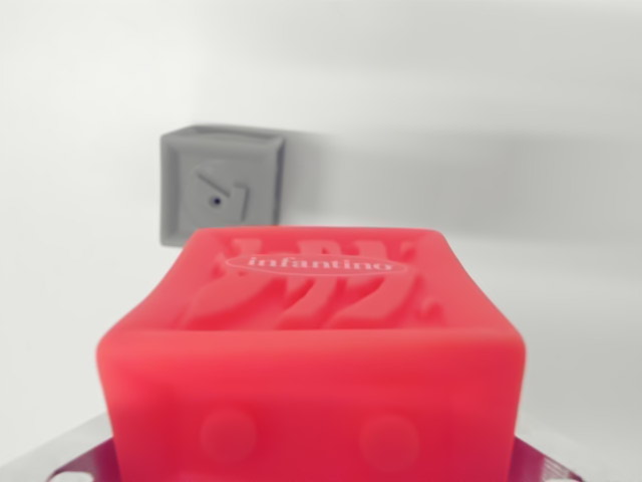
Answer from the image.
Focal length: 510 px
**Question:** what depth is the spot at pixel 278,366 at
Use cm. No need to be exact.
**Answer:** 7 cm

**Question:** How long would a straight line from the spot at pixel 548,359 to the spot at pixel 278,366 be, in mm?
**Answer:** 297 mm

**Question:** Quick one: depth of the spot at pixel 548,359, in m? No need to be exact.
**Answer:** 0.32 m

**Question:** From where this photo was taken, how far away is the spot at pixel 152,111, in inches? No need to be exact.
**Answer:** 11 in

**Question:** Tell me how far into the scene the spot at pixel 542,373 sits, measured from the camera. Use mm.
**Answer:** 324 mm

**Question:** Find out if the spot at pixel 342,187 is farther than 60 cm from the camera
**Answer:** no

